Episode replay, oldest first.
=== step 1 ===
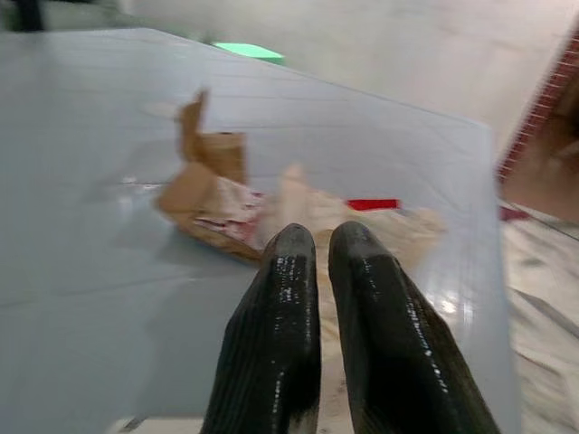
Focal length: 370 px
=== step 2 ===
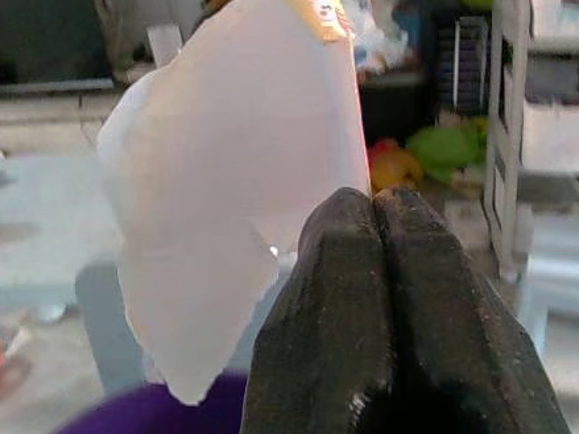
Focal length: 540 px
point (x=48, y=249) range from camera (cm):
95.1
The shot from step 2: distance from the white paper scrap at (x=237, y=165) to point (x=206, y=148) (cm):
1.2
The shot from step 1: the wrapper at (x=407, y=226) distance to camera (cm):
24.8
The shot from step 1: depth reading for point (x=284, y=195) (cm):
24.4
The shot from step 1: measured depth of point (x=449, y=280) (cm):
26.1
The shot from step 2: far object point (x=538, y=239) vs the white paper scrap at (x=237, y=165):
point (x=538, y=239)
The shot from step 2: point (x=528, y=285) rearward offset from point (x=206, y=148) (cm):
85.9
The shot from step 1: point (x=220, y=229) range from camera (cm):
24.5
